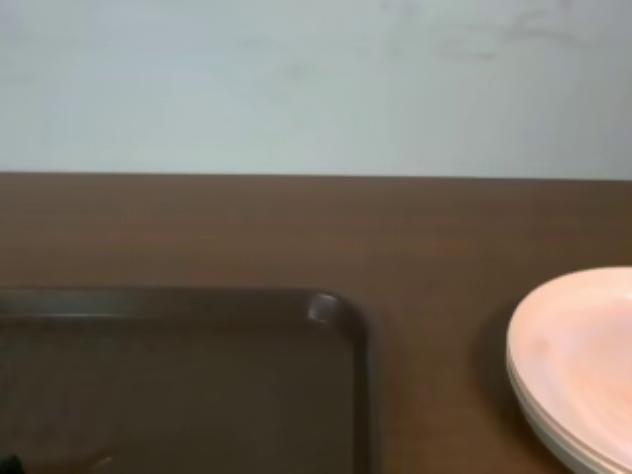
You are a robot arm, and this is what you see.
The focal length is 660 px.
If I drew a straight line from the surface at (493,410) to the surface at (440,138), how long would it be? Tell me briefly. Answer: 13 in
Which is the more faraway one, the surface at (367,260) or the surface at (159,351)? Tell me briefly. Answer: Farther: the surface at (367,260)
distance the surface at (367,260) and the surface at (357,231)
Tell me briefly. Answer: Somewhere around 2 in.
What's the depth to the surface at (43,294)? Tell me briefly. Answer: Close to 17 in.
